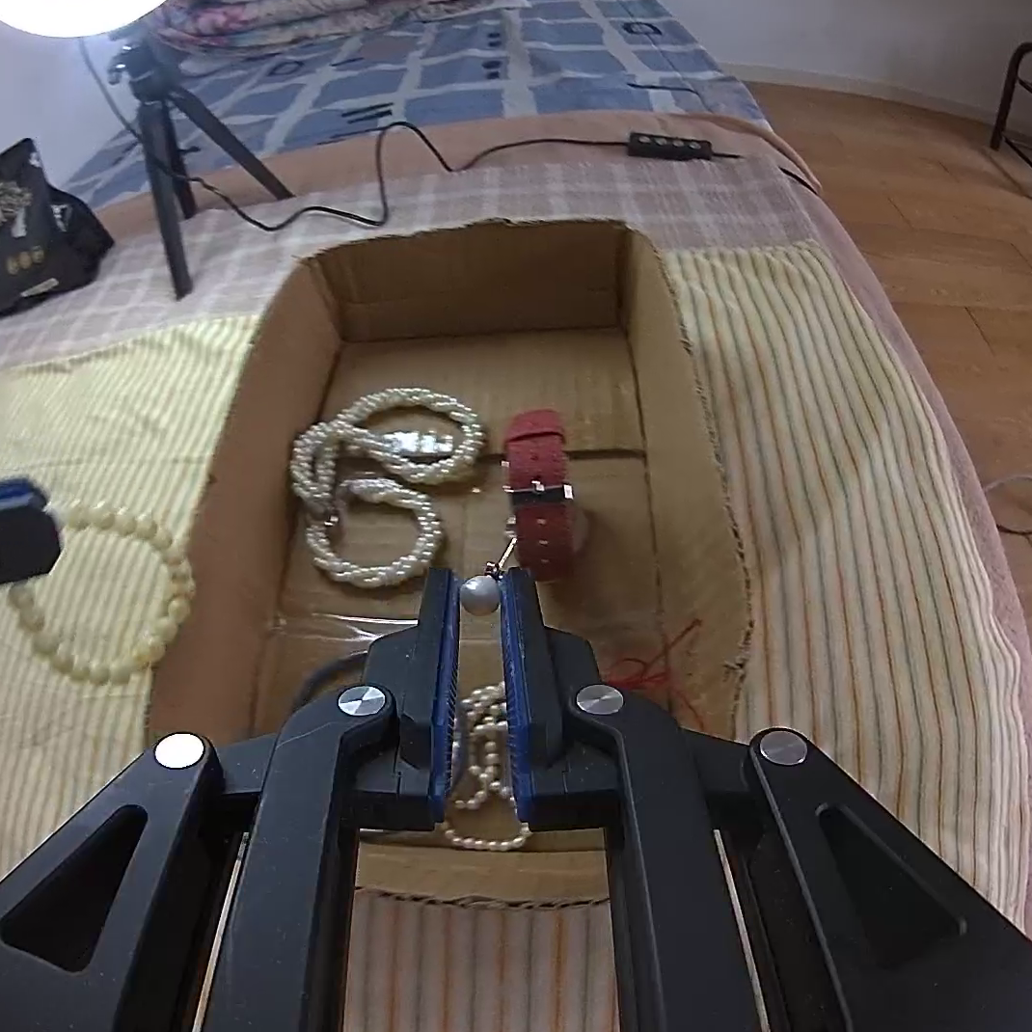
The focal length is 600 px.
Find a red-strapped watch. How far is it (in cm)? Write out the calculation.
Pixel: (547, 524)
Endpoints: (510, 500), (571, 489)
Size in the image = sqrt((571 - 510)^2 + (500 - 489)^2) = 62 px
Actual size ≈ 2.0 cm
Distance from the camera = focal length * actual size / size in the image = 600 * 2.0 / 62 = 19.4 cm
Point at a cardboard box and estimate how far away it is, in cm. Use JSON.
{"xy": [509, 319], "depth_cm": 30.0}
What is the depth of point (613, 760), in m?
0.071
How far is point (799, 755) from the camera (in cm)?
6.2
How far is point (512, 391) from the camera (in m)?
0.280
